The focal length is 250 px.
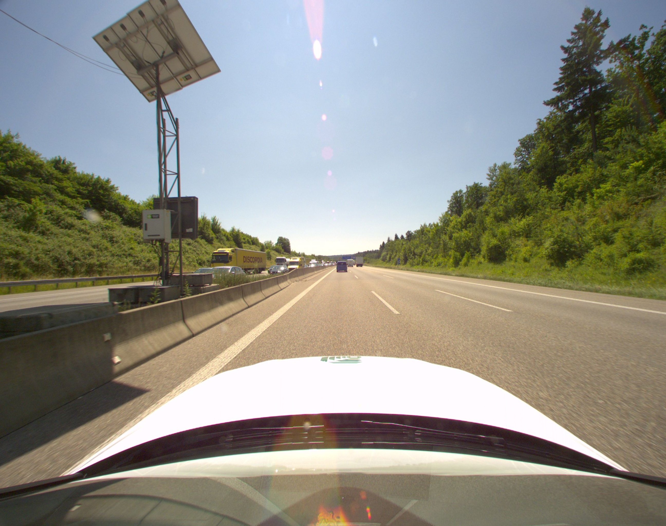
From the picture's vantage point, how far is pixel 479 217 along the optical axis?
139 feet

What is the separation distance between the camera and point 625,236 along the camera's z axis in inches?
628

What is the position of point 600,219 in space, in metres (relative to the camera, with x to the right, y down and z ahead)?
(21.33, -3.36, 20.21)

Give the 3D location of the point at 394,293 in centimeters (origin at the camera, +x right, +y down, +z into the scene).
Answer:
(271, 153, 1189)

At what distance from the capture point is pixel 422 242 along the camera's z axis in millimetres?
56552

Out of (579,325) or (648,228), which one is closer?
(579,325)

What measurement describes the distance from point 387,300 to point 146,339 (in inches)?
307

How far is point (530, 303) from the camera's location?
28.6 ft

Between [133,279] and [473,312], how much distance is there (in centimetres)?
3141

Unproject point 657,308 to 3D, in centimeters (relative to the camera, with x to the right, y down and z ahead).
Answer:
(962, 138, 749)

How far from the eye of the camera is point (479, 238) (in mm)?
35737

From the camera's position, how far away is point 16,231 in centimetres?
2186

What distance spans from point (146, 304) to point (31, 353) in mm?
1861

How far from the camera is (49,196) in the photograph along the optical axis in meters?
29.5

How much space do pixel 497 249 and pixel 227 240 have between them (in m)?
73.8

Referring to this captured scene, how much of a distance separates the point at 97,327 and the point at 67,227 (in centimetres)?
3590

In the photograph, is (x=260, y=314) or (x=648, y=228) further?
(x=648, y=228)

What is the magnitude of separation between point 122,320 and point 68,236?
33.4 metres

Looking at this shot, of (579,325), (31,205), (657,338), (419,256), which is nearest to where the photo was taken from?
(657,338)

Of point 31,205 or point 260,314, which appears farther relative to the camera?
point 31,205

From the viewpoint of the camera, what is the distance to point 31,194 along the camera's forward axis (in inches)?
1055

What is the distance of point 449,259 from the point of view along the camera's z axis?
40618mm

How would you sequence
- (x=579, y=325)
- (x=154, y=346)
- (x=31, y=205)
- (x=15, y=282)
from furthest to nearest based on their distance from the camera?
(x=31, y=205), (x=15, y=282), (x=579, y=325), (x=154, y=346)
